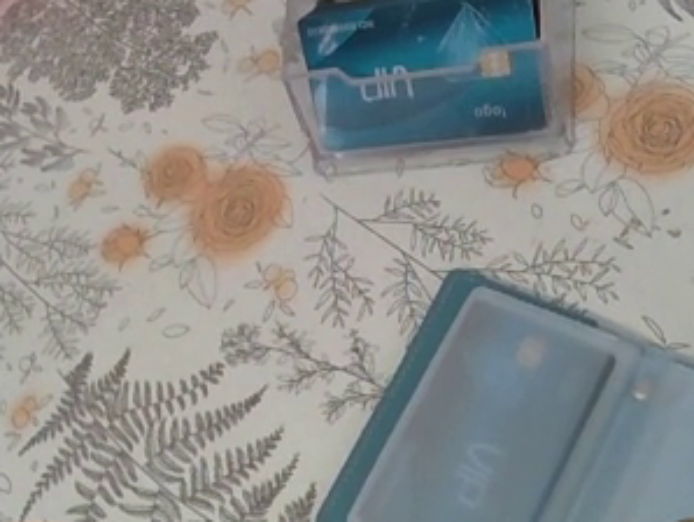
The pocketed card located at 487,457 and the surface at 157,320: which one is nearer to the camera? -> pocketed card located at 487,457
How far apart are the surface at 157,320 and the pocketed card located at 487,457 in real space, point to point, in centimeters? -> 15.6
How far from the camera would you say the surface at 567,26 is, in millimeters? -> 351
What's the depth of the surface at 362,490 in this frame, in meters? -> 0.313
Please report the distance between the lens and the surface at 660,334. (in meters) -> 0.304
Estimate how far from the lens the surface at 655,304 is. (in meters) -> 0.309
